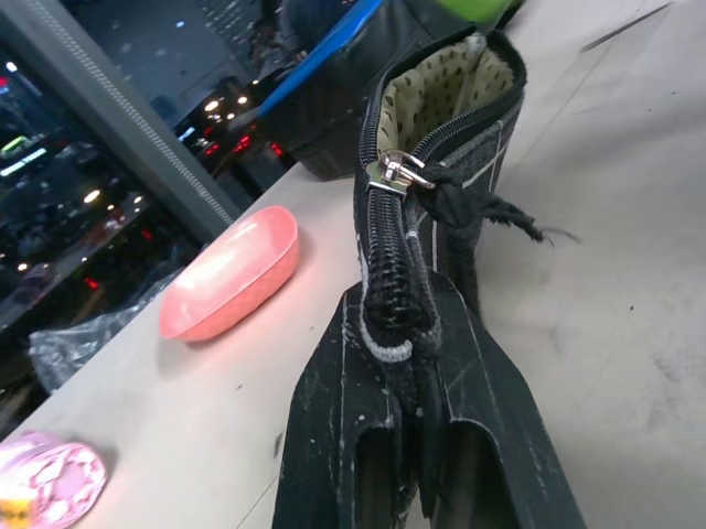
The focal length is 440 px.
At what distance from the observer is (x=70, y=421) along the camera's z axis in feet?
1.404

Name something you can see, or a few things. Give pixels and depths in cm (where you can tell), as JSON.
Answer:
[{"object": "dark cord", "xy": [475, 205]}, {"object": "zipper", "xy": [380, 237], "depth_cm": 7.8}]

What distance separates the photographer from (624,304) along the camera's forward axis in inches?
6.91

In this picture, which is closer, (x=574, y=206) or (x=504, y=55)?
(x=504, y=55)

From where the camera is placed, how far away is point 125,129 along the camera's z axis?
0.705 m

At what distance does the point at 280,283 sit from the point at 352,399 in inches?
12.27

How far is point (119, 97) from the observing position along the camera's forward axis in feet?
2.227

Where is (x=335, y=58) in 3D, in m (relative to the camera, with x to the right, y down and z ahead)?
(-0.011, -0.168, 0.351)

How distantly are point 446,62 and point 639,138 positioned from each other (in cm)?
16.1

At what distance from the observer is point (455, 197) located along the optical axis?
0.099m

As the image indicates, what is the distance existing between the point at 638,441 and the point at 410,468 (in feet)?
0.374

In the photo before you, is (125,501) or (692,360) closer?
(692,360)

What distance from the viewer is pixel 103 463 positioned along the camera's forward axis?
1.091 ft

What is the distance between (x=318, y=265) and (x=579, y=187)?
207 millimetres

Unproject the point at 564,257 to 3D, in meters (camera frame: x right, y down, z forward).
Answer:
(0.105, -0.005, 0.213)

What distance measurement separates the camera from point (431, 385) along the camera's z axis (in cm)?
6.1

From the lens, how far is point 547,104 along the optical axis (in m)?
0.343

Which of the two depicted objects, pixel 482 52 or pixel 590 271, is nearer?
pixel 482 52
